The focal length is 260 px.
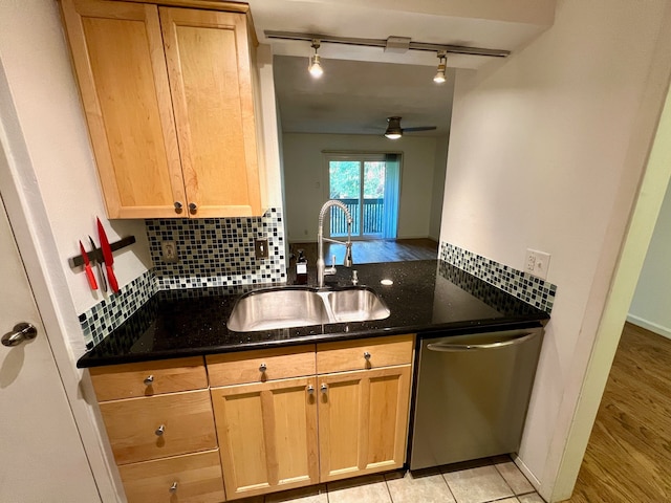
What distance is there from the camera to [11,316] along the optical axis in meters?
0.87

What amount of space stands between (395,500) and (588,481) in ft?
3.42

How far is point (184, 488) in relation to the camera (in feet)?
3.87

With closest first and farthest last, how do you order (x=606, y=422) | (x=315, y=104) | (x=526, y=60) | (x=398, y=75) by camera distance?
(x=526, y=60) < (x=606, y=422) < (x=398, y=75) < (x=315, y=104)

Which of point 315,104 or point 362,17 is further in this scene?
point 315,104

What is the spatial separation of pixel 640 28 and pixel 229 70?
146 centimetres

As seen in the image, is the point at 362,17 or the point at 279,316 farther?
the point at 279,316

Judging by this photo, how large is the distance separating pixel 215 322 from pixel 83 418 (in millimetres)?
563

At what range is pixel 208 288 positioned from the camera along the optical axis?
1562 millimetres

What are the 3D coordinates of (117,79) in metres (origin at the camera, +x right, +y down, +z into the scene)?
(-0.84, -0.66, 1.01)

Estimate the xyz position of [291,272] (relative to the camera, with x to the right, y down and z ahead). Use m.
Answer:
(-0.31, 0.15, 1.84)

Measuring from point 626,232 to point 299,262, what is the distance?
146cm

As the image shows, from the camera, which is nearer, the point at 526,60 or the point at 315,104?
the point at 526,60

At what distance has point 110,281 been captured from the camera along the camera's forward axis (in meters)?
1.09

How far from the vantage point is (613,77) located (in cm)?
95

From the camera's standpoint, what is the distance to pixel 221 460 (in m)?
1.17

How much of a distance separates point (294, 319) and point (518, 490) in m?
1.49

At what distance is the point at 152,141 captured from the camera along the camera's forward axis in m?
1.08

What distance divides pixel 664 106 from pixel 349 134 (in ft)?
17.7

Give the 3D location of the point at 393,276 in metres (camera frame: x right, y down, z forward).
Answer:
(0.39, 0.17, 1.77)

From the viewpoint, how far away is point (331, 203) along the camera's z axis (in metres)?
1.59

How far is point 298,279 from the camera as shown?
164 cm

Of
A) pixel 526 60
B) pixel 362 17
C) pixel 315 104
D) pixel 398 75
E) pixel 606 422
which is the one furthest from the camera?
pixel 315 104
